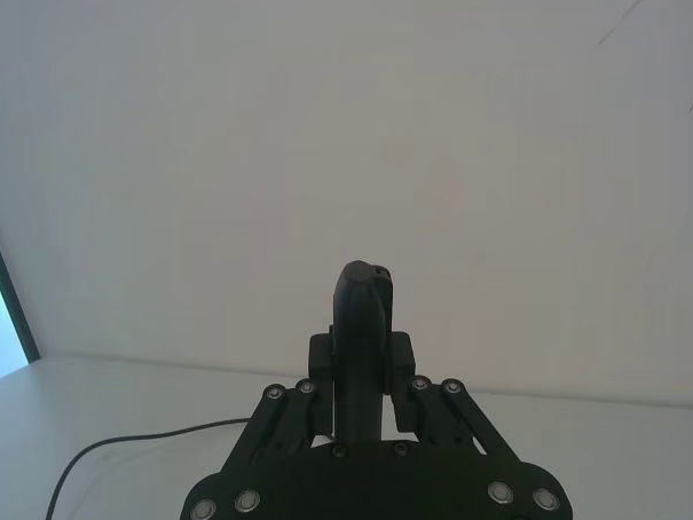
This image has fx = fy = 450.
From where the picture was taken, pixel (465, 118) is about 447 millimeters away.
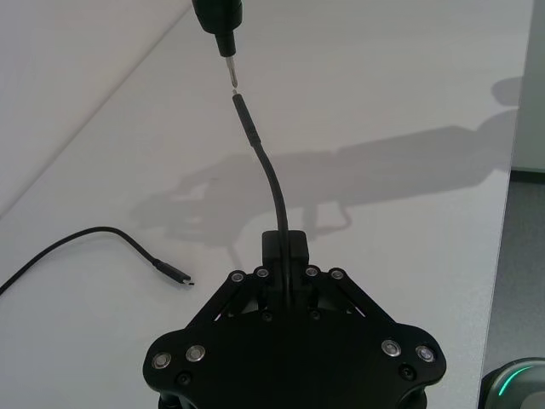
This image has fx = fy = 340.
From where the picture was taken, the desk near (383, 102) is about 341 millimeters away.
